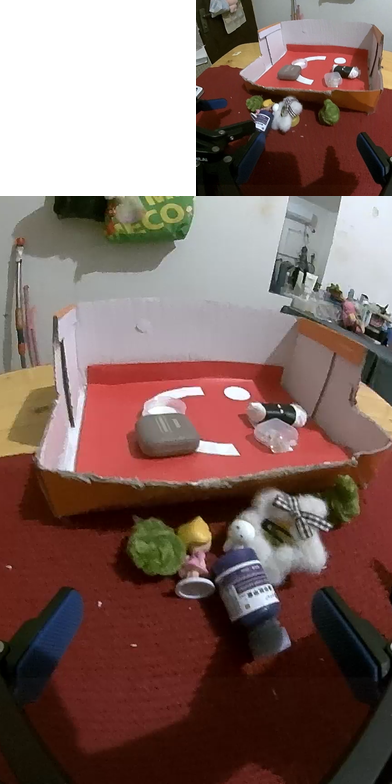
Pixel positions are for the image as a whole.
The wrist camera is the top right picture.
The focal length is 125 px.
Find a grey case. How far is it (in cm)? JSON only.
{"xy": [289, 72], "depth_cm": 26.7}
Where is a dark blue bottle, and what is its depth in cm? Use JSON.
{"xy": [263, 120], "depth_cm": 17.7}
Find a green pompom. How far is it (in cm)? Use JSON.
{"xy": [254, 102], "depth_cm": 21.0}
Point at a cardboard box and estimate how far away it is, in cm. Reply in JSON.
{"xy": [353, 96], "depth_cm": 16.7}
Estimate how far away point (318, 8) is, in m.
1.035
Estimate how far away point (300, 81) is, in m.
0.269
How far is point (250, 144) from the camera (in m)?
0.086
